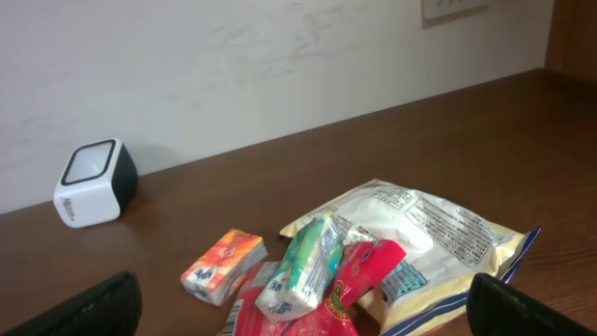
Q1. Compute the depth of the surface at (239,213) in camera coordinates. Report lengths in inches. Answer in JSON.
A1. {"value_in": 17.7}

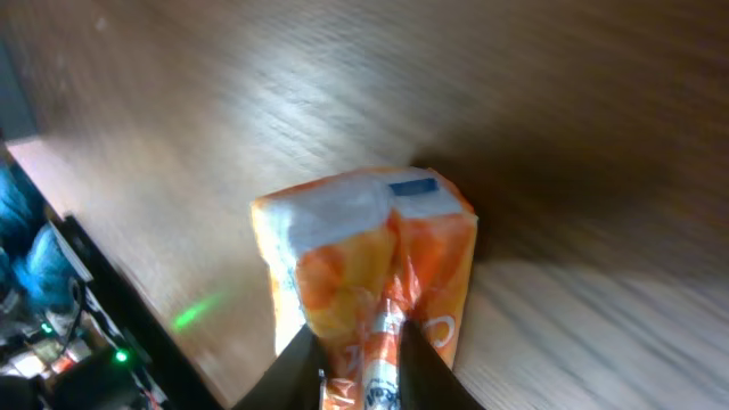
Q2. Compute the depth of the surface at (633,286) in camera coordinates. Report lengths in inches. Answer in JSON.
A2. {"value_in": 2.9}

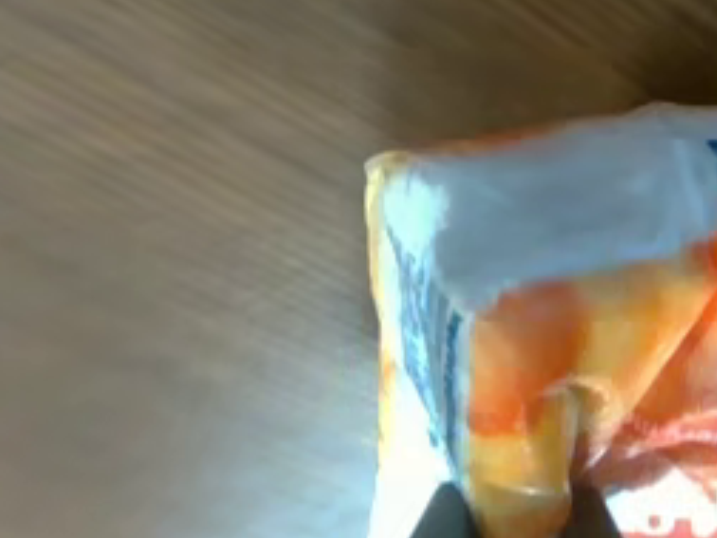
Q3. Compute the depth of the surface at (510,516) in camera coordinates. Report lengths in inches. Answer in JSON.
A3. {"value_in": 3.2}

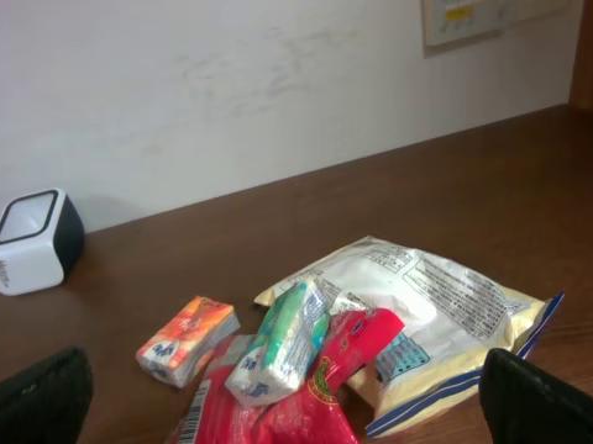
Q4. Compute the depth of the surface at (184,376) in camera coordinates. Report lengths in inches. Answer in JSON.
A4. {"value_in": 12.1}

